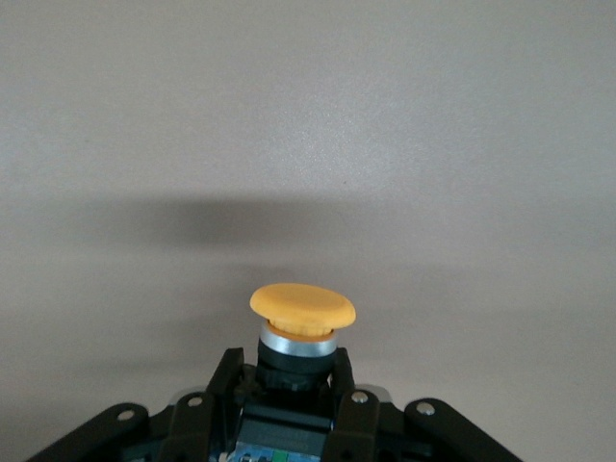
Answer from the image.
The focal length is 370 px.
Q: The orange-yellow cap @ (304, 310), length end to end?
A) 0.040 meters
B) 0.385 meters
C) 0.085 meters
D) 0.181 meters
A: A
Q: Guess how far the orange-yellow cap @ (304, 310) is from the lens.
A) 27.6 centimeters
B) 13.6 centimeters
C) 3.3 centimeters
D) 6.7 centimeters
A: B
